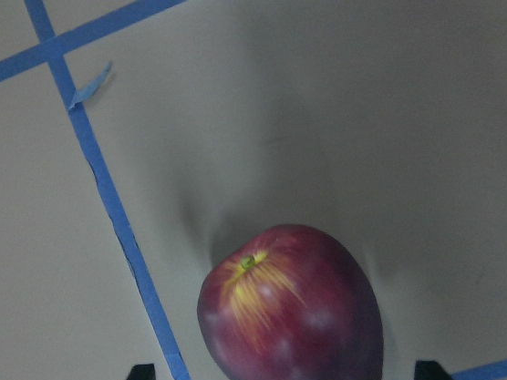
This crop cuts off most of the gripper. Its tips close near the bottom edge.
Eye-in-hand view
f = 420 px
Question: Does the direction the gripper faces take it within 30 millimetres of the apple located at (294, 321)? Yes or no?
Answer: Yes.

